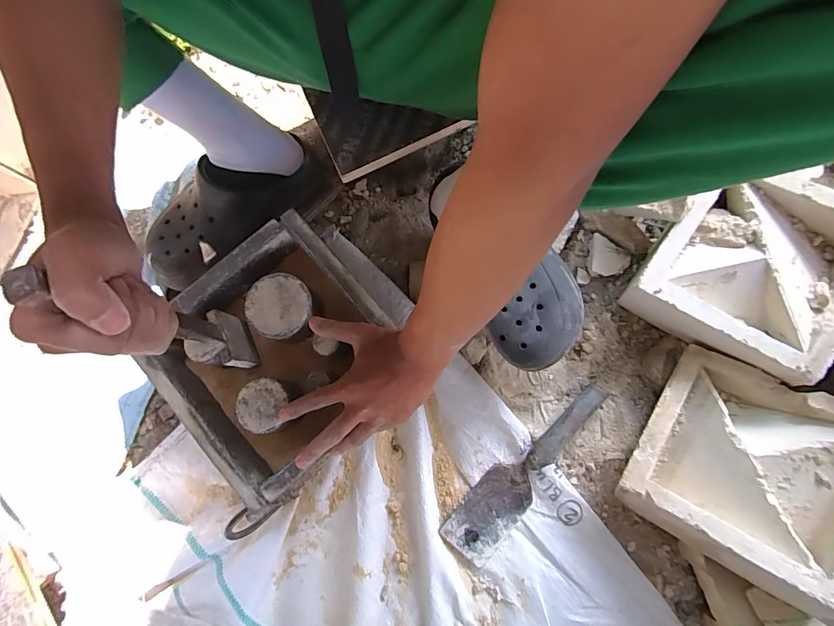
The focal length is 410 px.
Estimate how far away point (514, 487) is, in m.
0.492
